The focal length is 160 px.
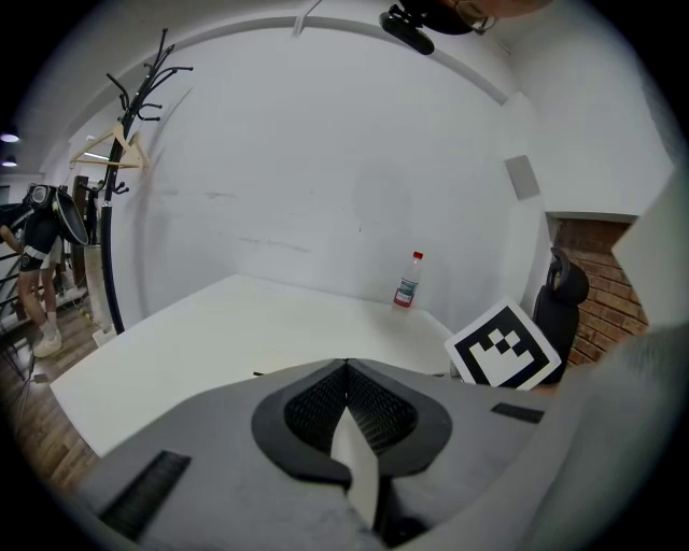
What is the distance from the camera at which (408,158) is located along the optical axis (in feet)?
1.806

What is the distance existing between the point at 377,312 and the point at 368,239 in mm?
273

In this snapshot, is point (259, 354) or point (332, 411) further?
point (259, 354)

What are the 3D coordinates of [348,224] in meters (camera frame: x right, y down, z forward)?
(0.008, -0.186, 0.587)

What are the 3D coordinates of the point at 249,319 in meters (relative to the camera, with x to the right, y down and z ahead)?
(-0.225, 0.105, 0.338)

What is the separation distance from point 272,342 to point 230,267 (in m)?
0.456

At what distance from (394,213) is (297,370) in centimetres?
62.5

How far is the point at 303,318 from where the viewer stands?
414 millimetres

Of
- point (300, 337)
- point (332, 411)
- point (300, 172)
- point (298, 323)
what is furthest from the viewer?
point (300, 172)

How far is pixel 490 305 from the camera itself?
73.6cm

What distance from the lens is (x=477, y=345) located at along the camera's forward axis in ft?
0.306

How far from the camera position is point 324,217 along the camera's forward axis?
574 millimetres

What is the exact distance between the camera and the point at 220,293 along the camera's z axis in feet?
1.313

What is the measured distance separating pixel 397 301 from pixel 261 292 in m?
0.467

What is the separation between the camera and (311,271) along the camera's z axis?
0.610 metres

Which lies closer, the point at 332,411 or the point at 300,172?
the point at 332,411

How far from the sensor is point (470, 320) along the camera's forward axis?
737 mm
